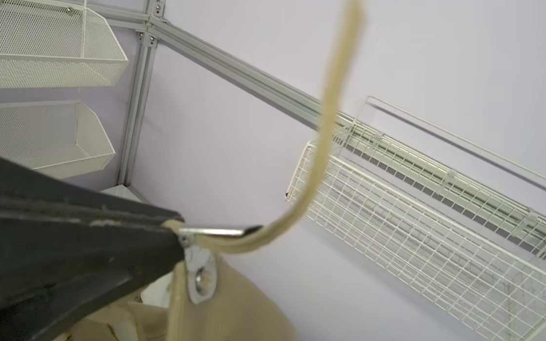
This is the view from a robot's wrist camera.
Question: Of the spot at pixel column 494, row 55 and the spot at pixel column 153, row 272, which has the smaller depth?
(A) the spot at pixel column 494, row 55
(B) the spot at pixel column 153, row 272
Answer: B

Question: Between the spot at pixel column 342, row 126 and the spot at pixel column 225, row 63, how far is it?
(A) 25.2 cm
(B) 15.1 cm
(C) 9.1 cm
Answer: A

Question: The spot at pixel column 483, row 122 is how far from the camera?
(A) 69.5 cm
(B) 104.8 cm
(C) 46.1 cm
Answer: C

Question: Distance from the spot at pixel column 153, row 272 to the spot at pixel column 232, row 163?
(A) 59.0 cm
(B) 32.6 cm
(C) 18.0 cm
Answer: A

Question: Camera-to-spot at pixel column 225, row 63 range?
(A) 13.8 cm
(B) 22.9 cm
(C) 37.9 cm
(D) 62.9 cm
Answer: D

Question: Let me check the distance from the spot at pixel column 494, row 55 to the spot at pixel column 151, row 25.
(A) 60.4 cm
(B) 39.4 cm
Answer: A

Question: The spot at pixel column 342, row 126 vs the spot at pixel column 151, row 25: is the first one nearer the camera?
(A) Yes
(B) No
Answer: A

